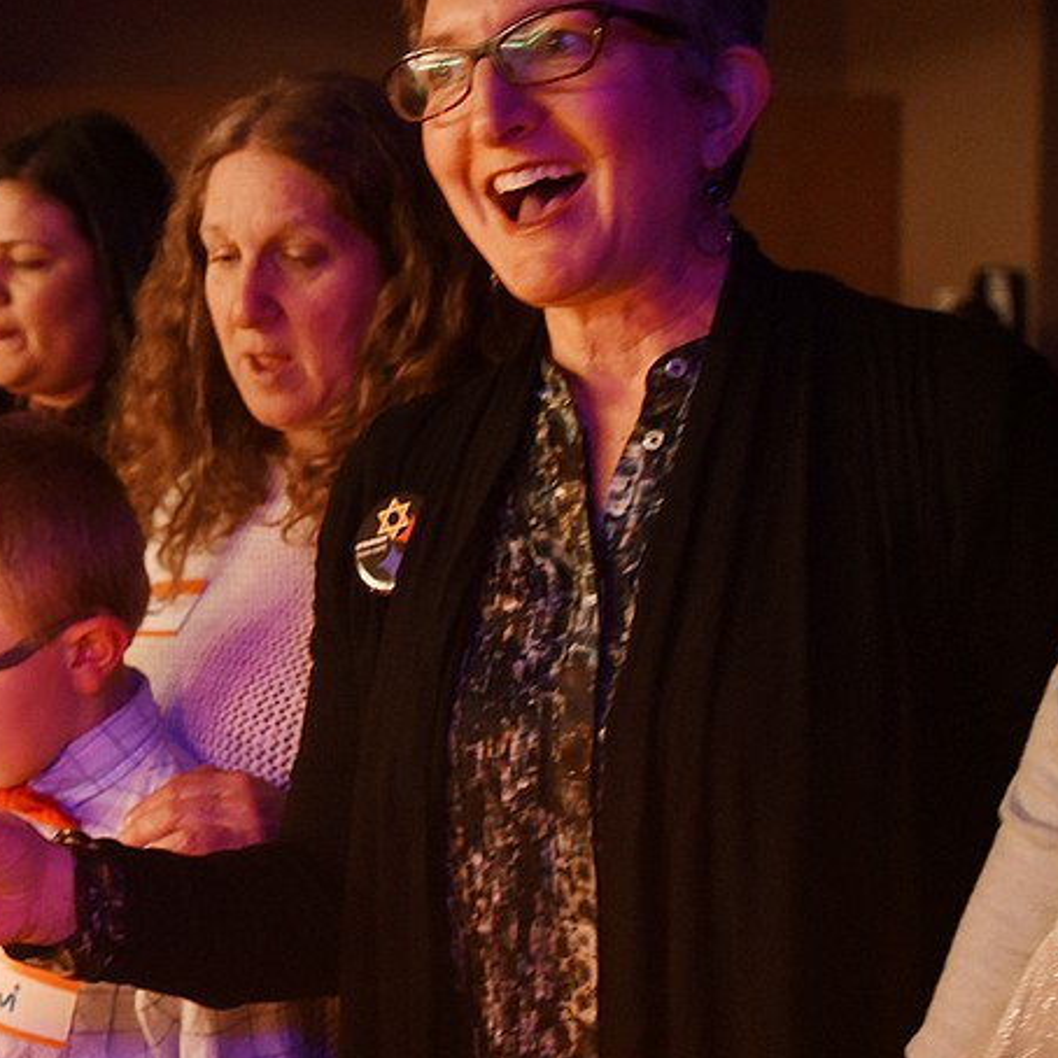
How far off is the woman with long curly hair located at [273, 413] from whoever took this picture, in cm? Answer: 145.2 cm
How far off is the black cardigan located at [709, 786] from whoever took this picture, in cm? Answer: 105.8 cm
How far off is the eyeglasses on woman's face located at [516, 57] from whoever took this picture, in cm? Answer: 106.1 cm
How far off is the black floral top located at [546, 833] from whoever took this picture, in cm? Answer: 112.5 cm
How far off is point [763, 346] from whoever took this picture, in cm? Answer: 110.6 cm
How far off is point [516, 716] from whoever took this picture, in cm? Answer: 113.8 cm
